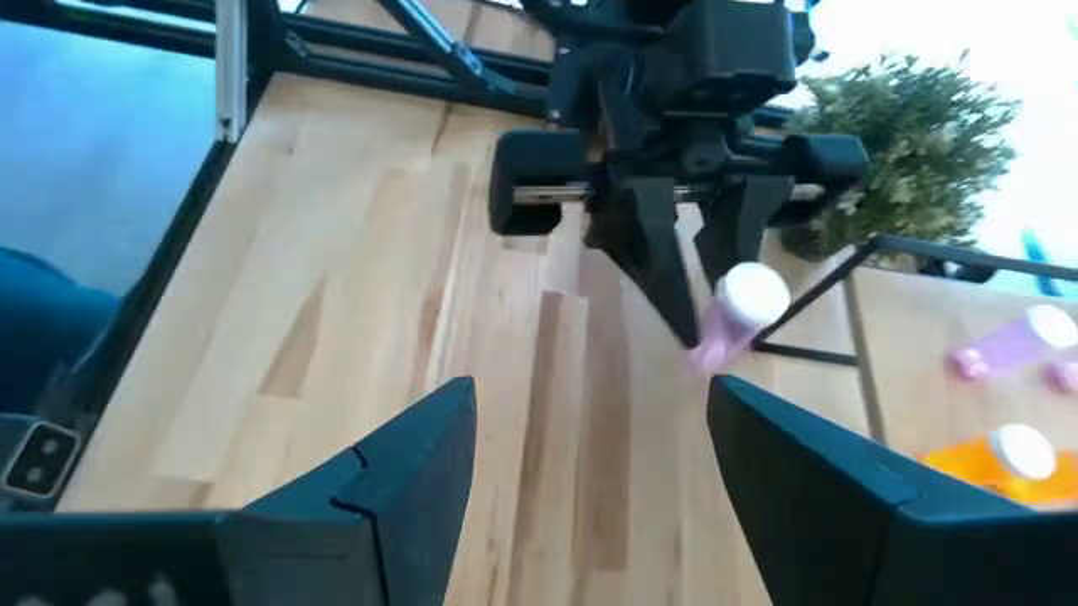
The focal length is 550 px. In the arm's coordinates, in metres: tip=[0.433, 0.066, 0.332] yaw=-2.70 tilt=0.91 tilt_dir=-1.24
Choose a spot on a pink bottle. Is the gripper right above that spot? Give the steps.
Pink bottle: at (750, 302)
Where the gripper would land: (501, 567)
Offset right in the picture ≈ 0.091 m
Offset up in the picture ≈ 0.085 m
Picture right, in the arm's axes = (cos(yaw), sin(yaw)) = (cos(-2.70), sin(-2.70)) = (-0.904, -0.427)
Picture up, in the arm's axes = (-sin(yaw), cos(yaw)) = (0.427, -0.904)
Move = offset right × picture right + offset up × picture up = 0.091 × (-0.904, -0.427) + 0.085 × (0.427, -0.904) = (-0.046, -0.116) m
New position = tip + move = (0.433, 0.066) + (-0.046, -0.116) = (0.387, -0.050) m
Length of the move = √((-0.046)² + (-0.116)²) = 0.125 m
Lined up (within 0.02 m)? 0.125 ≥ 0.02, so no
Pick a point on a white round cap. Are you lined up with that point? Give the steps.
White round cap: at (1050, 320)
Where the gripper would land: (501, 567)
Offset right in the picture ≈ 0.298 m
Offset up in the picture ≈ 0.113 m
Picture right, in the arm's axes = (cos(yaw), sin(yaw)) = (cos(-2.70), sin(-2.70)) = (-0.904, -0.427)
Picture up, in the arm's axes = (-sin(yaw), cos(yaw)) = (0.427, -0.904)
Move = offset right × picture right + offset up × picture up = 0.298 × (-0.904, -0.427) + 0.113 × (0.427, -0.904) = (-0.221, -0.229) m
New position = tip + move = (0.433, 0.066) + (-0.221, -0.229) = (0.212, -0.163) m
Length of the move = √((-0.221)² + (-0.229)²) = 0.318 m
Lined up (within 0.02 m)? 0.318 ≥ 0.02, so no
